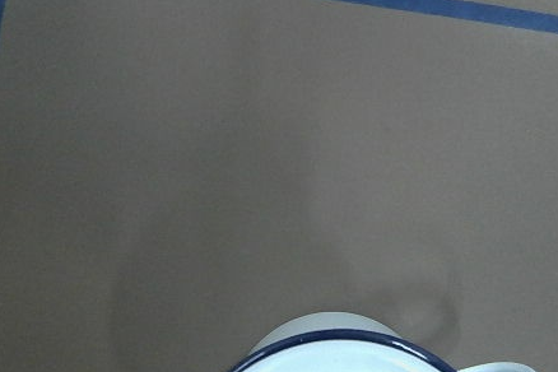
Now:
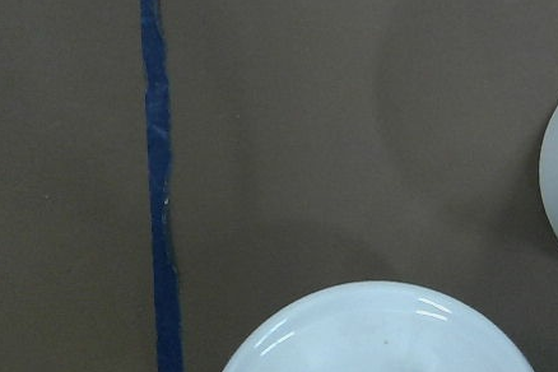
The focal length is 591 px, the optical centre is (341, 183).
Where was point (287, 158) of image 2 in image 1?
[33, 347]
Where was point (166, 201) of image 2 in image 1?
out of view
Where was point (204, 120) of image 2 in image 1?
out of view
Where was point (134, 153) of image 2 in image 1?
out of view
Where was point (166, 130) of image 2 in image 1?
out of view
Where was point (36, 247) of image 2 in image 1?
out of view
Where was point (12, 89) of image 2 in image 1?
out of view
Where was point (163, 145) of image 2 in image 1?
out of view
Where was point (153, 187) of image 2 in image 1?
out of view
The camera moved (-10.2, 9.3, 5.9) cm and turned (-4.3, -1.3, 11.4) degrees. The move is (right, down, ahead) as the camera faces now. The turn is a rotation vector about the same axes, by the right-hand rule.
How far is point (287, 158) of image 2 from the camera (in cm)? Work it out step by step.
Same point in image 1: (33, 347)
Lens distortion: small
With the camera's turn undone = (33, 347) rotated by (4.3, 1.3, -11.4) degrees = (89, 353)
Parallax in x = 89 − 287 = -198 px
Pixels from centre = 89 − 341 = -252 px
Depth = (focal length × move right − pixels from centre × move ahead) ÷ parallax = (591 × (-10.2) − (-252) × 5.9) ÷ (-198) = (-6028.2 − (-1486.8)) ÷ (-198) = -4541.4 ÷ (-198) = 22.9 cm
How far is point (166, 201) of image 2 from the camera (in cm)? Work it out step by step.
Same point in image 1: out of view, so can't triangulate
Estimated depth ≈ 23.0 cm
